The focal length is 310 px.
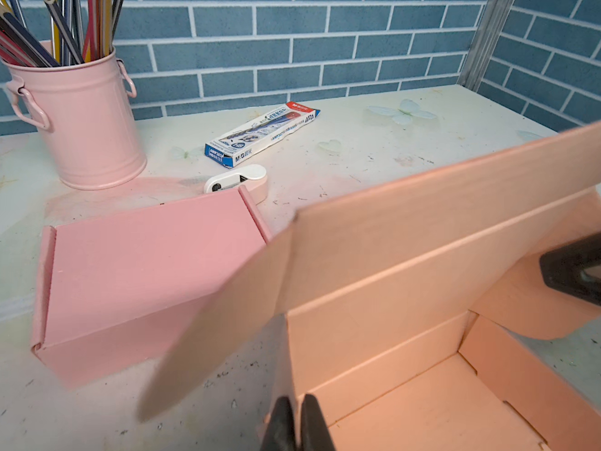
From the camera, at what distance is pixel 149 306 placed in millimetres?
189

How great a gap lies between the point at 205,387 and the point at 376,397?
0.11m

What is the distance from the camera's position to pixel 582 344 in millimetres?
243

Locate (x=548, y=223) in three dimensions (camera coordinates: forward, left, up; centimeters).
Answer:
(13.3, -10.6, 0.0)

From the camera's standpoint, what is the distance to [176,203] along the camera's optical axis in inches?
10.27

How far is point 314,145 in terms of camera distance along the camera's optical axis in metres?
0.44

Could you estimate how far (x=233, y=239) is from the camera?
23.7cm

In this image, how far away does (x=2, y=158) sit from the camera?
1.221 ft

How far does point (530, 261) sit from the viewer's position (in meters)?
0.15

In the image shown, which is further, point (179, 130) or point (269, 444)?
point (179, 130)

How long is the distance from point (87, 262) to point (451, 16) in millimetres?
739

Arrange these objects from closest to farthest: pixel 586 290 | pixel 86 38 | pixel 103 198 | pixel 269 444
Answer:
pixel 269 444
pixel 586 290
pixel 86 38
pixel 103 198

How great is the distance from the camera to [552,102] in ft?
1.97

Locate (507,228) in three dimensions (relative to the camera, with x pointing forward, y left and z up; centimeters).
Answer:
(11.5, -7.6, -0.1)

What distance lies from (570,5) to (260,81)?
0.55m

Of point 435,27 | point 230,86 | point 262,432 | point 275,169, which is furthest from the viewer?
point 435,27

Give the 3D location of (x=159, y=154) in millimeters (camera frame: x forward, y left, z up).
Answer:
(400, 186, 86)

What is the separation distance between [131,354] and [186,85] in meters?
0.43

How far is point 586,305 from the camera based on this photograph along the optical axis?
0.469 feet

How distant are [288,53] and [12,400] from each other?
53.9 cm

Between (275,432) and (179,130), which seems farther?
(179,130)
